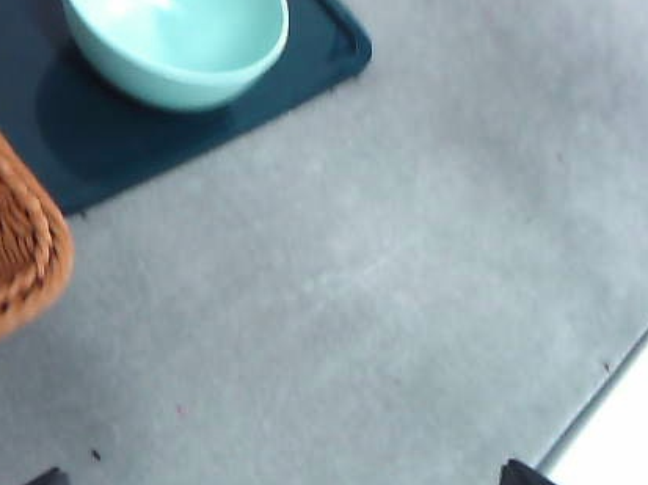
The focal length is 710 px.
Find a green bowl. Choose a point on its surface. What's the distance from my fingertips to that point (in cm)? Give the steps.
Where the fingertips would meet: pixel (293, 484), depth: about 12.3 cm
Green bowl: pixel (179, 18), depth: about 42.9 cm
Ahead = object depth - fingertip depth = 42.9 - 12.3 = 30.6 cm
Right of the fingertips: about -6.6 cm
Down from the fingertips: about -20.7 cm
Straight-line distance = sqrt(ahead^2 + right^2 + down^2) = sqrt(30.6^2 + (-6.6)^2 + (-20.7)^2) = 37.5 cm
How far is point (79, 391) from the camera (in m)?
0.33
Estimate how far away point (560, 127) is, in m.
0.54
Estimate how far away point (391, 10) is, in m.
0.52
